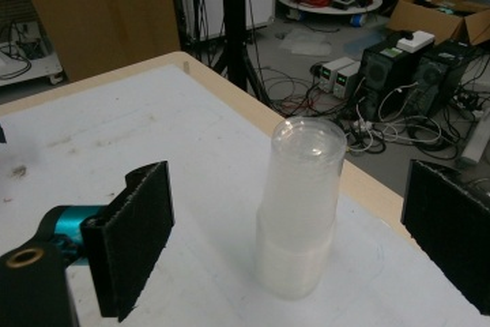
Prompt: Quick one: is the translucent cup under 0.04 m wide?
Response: no

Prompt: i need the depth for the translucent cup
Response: 0.206 m

